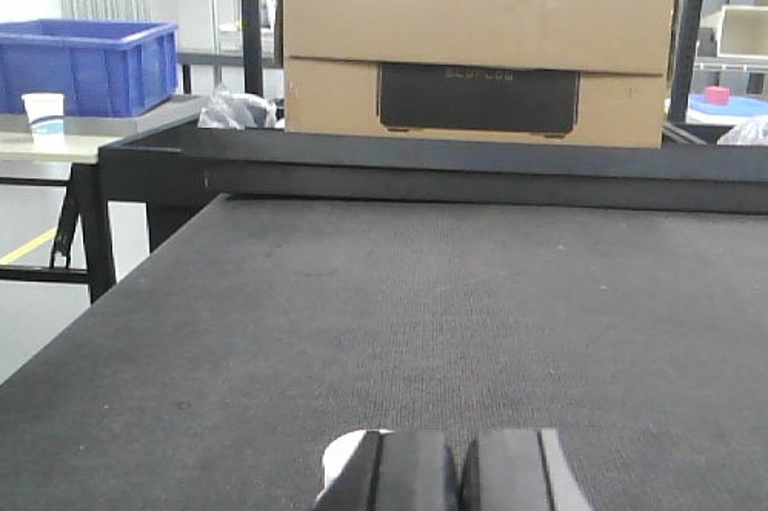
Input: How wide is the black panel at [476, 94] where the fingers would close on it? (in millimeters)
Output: 79 mm
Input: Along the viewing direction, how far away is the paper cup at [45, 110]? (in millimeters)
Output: 1443 mm
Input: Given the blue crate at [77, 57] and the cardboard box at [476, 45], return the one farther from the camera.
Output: the blue crate
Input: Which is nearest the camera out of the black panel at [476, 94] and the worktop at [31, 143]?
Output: the black panel
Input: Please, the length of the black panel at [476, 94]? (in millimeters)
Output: 260 mm
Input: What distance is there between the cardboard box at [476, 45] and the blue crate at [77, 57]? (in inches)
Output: 36.0 in
